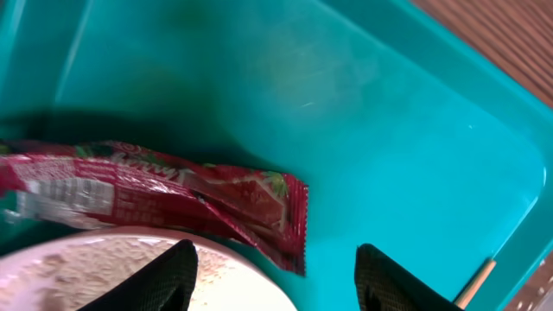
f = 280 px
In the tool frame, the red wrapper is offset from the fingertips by 81 mm left, 6 mm up and 34 mm forward.
